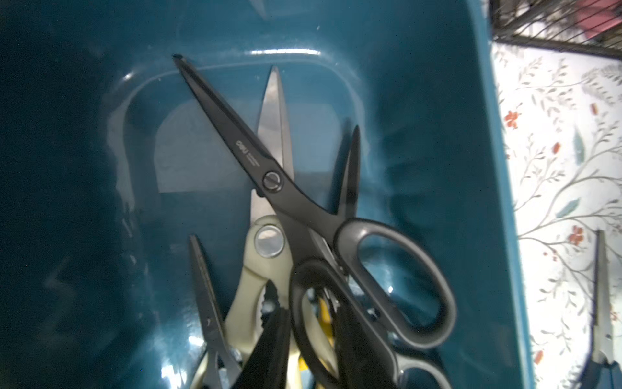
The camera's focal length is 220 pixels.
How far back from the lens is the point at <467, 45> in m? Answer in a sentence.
The camera is 0.074 meters from the point at <467, 45>.
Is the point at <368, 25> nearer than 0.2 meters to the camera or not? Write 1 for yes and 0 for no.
1
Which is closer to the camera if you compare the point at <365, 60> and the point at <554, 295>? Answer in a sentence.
The point at <365, 60> is the nearer one.
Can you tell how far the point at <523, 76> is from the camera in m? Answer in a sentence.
It's about 0.158 meters away.
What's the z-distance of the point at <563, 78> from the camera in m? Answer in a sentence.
Its depth is about 0.167 meters.
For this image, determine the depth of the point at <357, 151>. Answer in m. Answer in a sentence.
I'd estimate 0.120 meters.
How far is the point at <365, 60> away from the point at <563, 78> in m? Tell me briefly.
About 0.174 meters apart.
